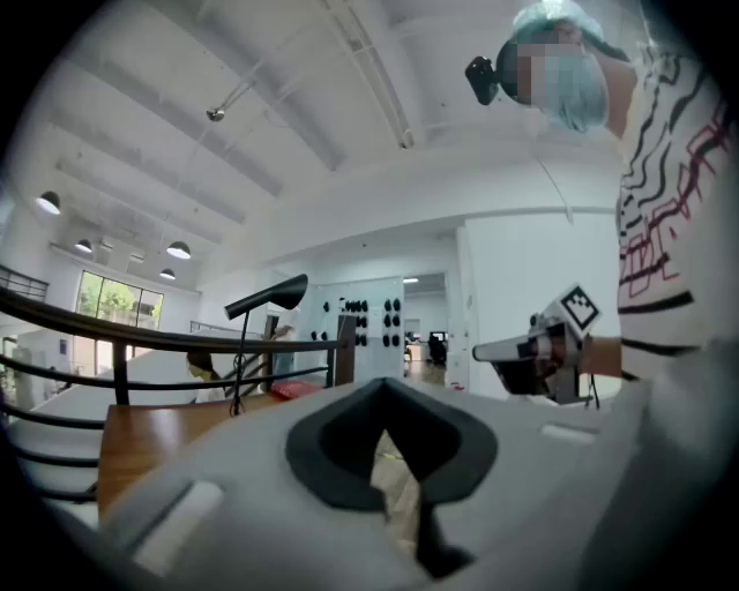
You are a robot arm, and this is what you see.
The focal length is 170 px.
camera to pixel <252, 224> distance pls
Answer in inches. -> 138.8
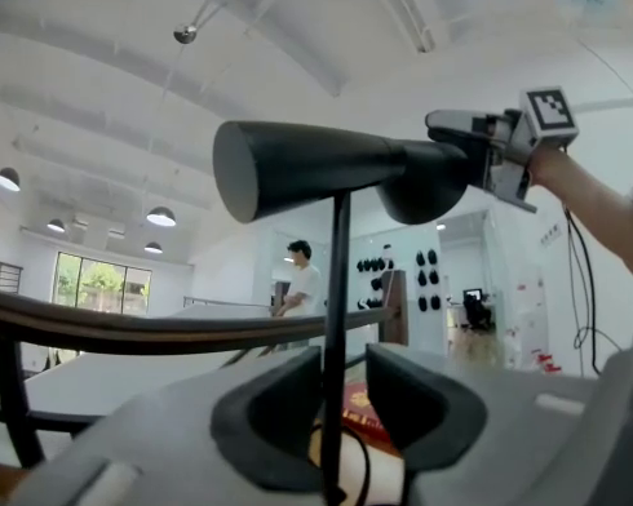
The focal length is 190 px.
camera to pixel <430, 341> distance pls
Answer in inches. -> 110.0
